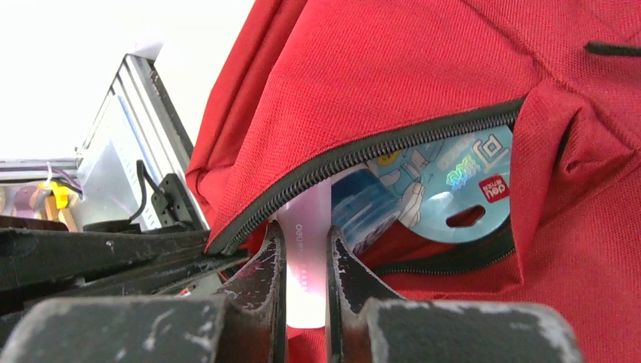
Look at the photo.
**Question:** Can you tell how far the spot at pixel (303, 117) is from the camera?
**Answer:** Roughly 12 cm.

**Question:** So how far away from us is the spot at pixel (294, 185) in this picture?
**Answer:** Roughly 12 cm.

**Question:** Does the pale slim packet at (306, 249) appear closer to the camera than the spot at pixel (244, 132) in this picture? Yes or no?
**Answer:** Yes.

**Question:** Find the depth of the blue card pack at (446, 181).
**Answer:** Roughly 17 cm.

**Question:** What's the range from the camera to the spot at pixel (510, 61)?
**Answer:** Roughly 13 cm.

**Question:** Tell me the distance from the camera to the spot at pixel (599, 115).
**Answer:** Roughly 12 cm.

**Question:** does the spot at pixel (611, 20) sit further than 9.7 cm away from the lens
Yes or no?
**Answer:** Yes.

**Question:** How long would a straight line from the blue card pack at (446, 181) to the pale slim packet at (306, 249) be?
**Answer:** Roughly 10 cm.

